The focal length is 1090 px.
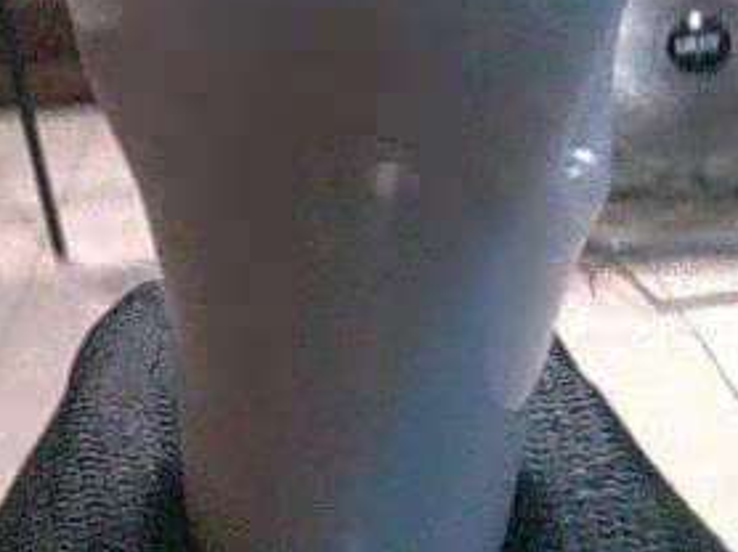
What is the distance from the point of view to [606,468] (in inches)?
2.68

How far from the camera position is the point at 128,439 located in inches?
2.54

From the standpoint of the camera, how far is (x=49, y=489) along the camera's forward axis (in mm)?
62

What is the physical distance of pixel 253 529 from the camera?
5.9 centimetres

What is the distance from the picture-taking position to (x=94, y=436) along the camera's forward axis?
65 mm

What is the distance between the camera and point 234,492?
0.058 metres

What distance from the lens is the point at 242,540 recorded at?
5.9 centimetres
